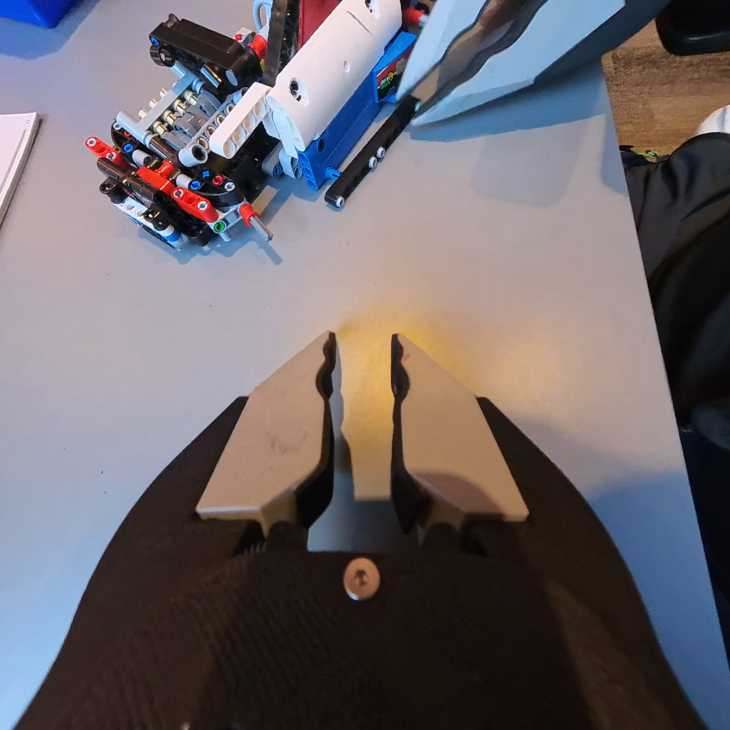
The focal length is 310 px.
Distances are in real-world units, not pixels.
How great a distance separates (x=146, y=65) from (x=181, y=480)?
0.297m

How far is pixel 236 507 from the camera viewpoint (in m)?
0.064

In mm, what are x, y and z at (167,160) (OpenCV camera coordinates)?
(-101, -105, 157)

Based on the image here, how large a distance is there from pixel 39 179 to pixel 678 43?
0.459 m

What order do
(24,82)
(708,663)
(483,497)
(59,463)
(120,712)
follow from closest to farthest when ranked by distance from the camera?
(120,712), (483,497), (708,663), (59,463), (24,82)

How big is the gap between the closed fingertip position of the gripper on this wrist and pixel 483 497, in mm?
100

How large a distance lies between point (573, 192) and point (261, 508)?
0.701ft

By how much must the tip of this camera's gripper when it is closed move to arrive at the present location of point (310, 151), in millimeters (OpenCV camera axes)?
(-28, -95, 5)

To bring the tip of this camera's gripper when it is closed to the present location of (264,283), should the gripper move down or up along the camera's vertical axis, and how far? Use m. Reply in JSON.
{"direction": "up", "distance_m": 0.030}

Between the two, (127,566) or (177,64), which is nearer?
(127,566)

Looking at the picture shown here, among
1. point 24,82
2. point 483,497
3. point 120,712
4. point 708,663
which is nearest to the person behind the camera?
point 120,712

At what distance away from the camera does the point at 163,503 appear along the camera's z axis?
0.213 feet

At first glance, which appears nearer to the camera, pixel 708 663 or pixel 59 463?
pixel 708 663

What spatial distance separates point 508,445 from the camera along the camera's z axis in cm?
7.8

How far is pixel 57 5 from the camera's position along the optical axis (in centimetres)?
22.4

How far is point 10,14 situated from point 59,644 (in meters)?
0.412

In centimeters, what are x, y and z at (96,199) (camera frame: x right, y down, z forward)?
(-16.5, -10.2, 18.8)

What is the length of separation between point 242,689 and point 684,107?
1628 mm

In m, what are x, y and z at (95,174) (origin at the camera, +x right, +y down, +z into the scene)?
(-0.170, -0.120, 0.193)

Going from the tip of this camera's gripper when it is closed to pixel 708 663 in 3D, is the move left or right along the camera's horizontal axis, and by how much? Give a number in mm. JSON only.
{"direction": "right", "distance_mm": 130}

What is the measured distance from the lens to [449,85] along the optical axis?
16.4 centimetres

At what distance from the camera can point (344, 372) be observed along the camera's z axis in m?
0.153

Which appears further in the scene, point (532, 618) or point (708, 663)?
point (708, 663)

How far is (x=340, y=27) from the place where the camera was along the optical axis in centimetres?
14.5

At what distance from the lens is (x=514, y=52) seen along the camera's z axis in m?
0.151

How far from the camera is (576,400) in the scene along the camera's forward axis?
0.143m

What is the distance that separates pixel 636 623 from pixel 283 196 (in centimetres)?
21.3
